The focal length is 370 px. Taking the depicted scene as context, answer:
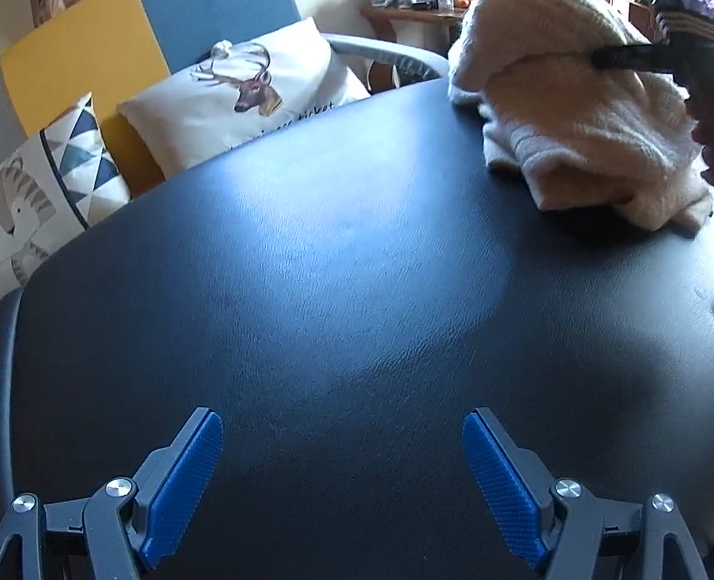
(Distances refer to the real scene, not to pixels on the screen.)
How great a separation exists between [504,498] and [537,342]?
13.0cm

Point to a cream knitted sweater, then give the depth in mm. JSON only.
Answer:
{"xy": [573, 114], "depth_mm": 227}

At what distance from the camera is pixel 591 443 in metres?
0.14

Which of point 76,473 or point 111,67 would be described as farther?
point 111,67

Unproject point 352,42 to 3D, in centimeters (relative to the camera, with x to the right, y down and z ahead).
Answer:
(-0.3, -59.0, 73.2)

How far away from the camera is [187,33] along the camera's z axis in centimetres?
65.4

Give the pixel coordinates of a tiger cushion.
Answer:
[17, 214]

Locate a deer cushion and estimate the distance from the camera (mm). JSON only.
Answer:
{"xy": [250, 90], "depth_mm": 666}

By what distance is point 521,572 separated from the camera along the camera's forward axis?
0.11m

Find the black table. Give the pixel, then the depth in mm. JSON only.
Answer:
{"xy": [345, 287], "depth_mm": 231}

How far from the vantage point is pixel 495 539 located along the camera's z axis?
12.7cm

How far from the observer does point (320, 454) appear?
165 mm

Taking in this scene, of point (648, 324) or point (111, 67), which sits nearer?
point (648, 324)

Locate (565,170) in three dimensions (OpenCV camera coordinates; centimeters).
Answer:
(15.5, -9.1, 23.2)

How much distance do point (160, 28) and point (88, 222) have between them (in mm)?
490

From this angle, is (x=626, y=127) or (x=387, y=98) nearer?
(x=626, y=127)

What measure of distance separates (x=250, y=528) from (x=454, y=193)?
26.7 centimetres

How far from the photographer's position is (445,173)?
0.30 meters

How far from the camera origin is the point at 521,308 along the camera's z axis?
20.3 centimetres

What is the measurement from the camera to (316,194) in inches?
11.84

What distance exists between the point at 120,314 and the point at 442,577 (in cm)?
27.9
